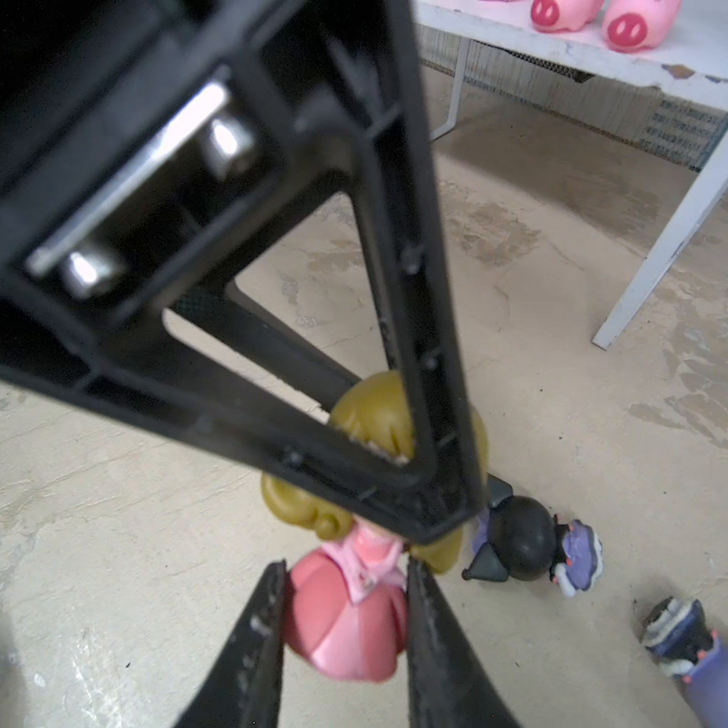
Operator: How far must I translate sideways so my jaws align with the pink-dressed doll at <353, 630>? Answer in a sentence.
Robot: The horizontal offset in the image from the tool tip to the pink-dressed doll at <353, 630> is 0.2 centimeters to the right.
